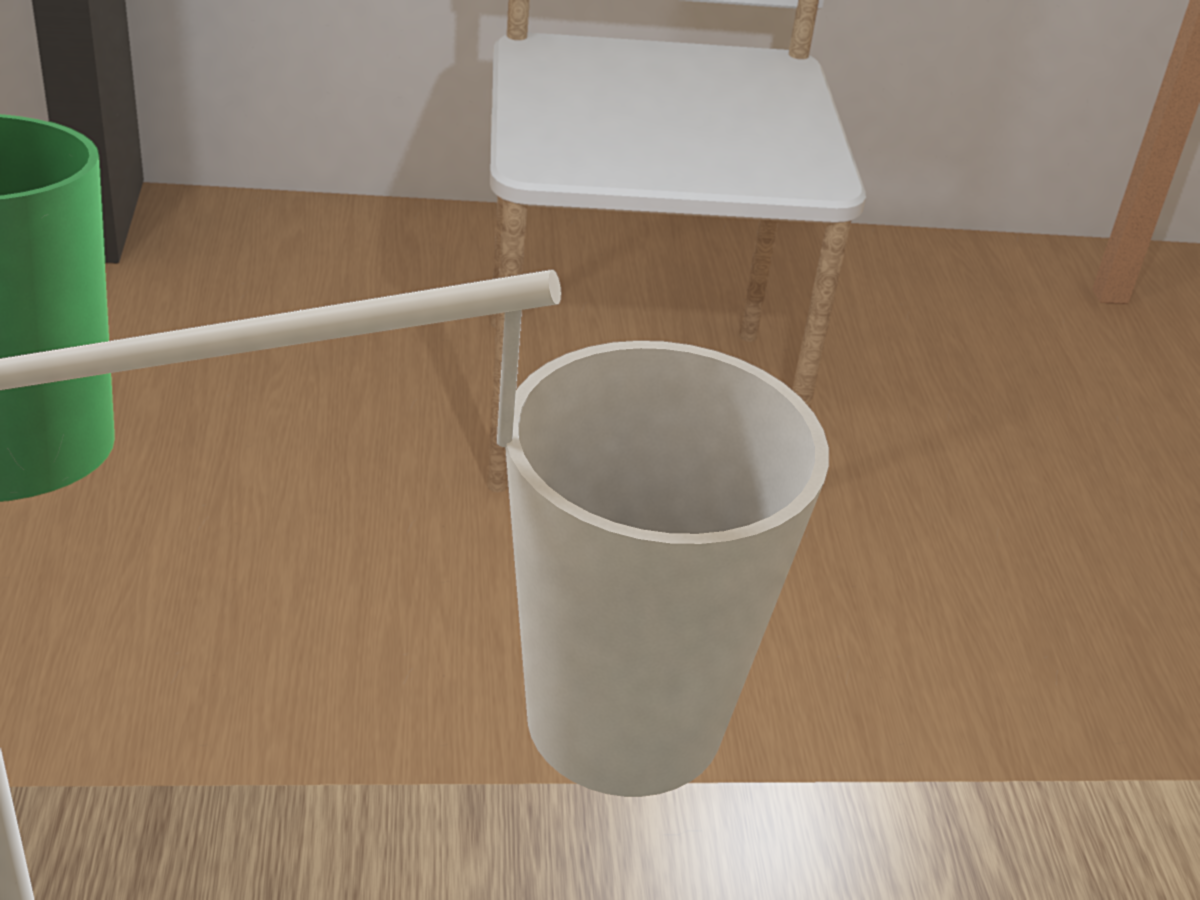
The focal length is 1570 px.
distance from camera to the cup seen at (640, 600) = 33 centimetres
depth of the point at (631, 732) = 36 centimetres
the point at (1076, 33) or the point at (543, 373) nearer camera = The point at (543, 373)
distance camera to the point at (1006, 897) = 77 centimetres
